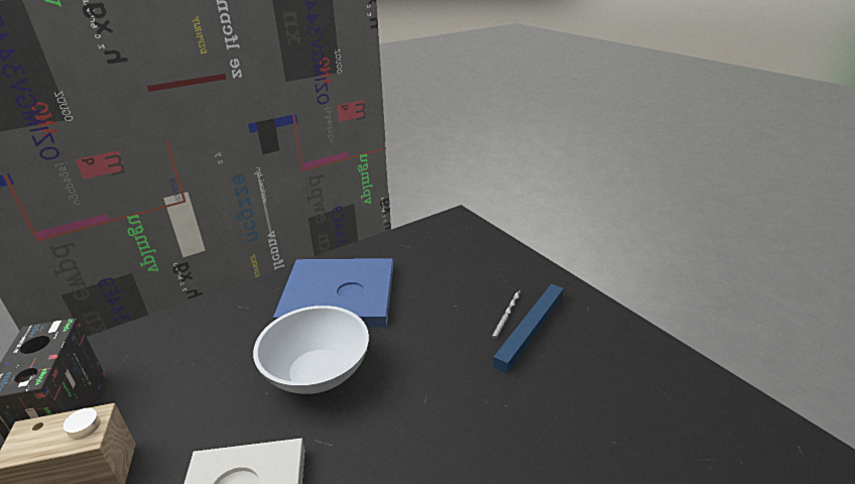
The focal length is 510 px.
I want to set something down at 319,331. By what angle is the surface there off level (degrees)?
51

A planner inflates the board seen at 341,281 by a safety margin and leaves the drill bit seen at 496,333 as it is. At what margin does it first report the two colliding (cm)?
11

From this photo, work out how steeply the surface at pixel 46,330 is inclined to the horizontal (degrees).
1

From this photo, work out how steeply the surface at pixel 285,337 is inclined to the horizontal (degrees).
56

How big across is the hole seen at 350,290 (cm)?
3

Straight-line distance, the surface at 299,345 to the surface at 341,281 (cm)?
10

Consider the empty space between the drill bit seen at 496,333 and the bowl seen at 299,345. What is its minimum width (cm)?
13

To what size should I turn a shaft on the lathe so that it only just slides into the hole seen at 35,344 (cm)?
2

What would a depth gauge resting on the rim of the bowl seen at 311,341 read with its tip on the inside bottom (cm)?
3

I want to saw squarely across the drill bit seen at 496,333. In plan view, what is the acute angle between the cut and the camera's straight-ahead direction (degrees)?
64

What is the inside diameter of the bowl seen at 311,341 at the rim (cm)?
9

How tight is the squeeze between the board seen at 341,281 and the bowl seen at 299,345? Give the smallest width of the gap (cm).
2

